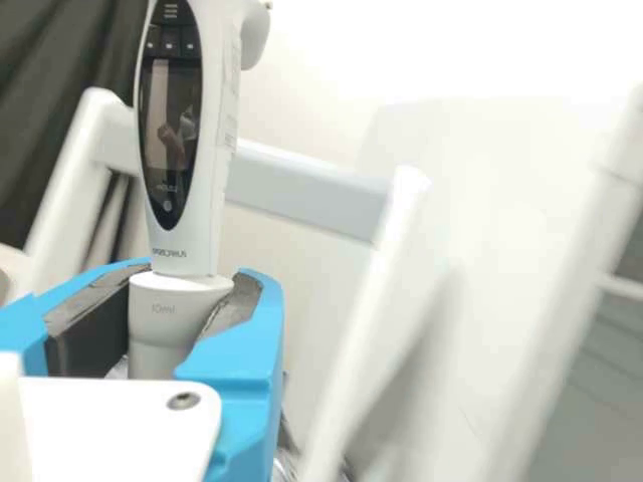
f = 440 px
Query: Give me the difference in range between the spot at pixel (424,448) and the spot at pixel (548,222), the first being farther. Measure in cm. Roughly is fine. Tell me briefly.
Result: Depth difference is 6 cm.
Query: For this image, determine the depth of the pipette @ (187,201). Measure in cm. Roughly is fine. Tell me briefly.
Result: Around 11 cm.
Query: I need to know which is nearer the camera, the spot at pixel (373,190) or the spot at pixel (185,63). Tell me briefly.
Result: The spot at pixel (185,63) is nearer the lens.
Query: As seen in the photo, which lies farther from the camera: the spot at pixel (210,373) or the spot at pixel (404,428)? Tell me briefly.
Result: That would be the spot at pixel (404,428).
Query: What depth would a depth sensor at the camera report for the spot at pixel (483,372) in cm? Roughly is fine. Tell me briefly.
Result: I'd say 29 cm.
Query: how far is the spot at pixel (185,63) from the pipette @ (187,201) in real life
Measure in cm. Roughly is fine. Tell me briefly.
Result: About 3 cm.
